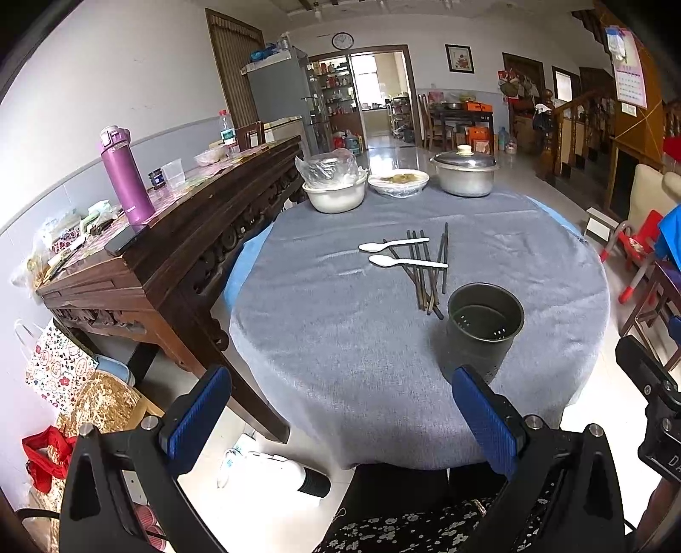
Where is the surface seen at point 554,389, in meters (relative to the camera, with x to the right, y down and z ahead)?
(0.267, 0.121, 0.226)

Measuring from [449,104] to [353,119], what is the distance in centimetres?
172.7

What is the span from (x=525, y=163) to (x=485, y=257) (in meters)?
3.973

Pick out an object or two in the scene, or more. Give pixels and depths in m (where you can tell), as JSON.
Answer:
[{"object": "lidded aluminium pot", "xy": [463, 172], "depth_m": 0.606}, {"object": "dark carved wooden sideboard", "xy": [179, 238], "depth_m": 0.406}, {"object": "tall purple insulated bottle", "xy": [126, 174]}, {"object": "dark metal perforated utensil holder", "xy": [484, 328], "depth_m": 0.253}, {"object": "grey tablecloth", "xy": [332, 340], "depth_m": 0.365}]

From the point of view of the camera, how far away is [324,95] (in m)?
3.666

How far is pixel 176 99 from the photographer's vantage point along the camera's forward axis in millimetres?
1283

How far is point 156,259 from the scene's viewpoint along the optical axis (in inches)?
13.87

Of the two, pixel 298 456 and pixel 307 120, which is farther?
pixel 307 120

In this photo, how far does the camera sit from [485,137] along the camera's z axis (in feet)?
10.466

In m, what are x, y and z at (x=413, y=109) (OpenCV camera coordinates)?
(1.297, -3.261, 3.688)

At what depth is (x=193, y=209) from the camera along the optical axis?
0.436 m

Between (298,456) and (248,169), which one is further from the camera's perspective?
(298,456)

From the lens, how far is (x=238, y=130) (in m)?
1.328

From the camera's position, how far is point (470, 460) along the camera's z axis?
0.225 m

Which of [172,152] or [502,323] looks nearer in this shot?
[502,323]

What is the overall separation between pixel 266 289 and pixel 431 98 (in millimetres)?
4762

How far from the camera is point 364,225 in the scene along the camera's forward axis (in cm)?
61.3
